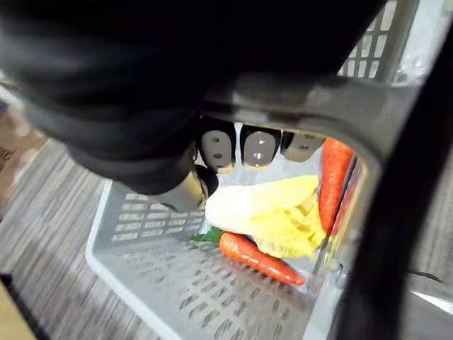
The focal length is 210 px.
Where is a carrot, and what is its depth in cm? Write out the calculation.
Pixel: (236, 247)
Edge pixels: (220, 239), (303, 278)
Apparent size = sqrt((303 - 220)^2 + (278 - 239)^2) = 92 px
Real size: about 12.9 cm
Distance = focal length * real size / apparent size = 210 * 12.9 / 92 = 29.4 cm
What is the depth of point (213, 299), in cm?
23.5
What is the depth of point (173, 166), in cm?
7.2
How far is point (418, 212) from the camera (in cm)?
6.2
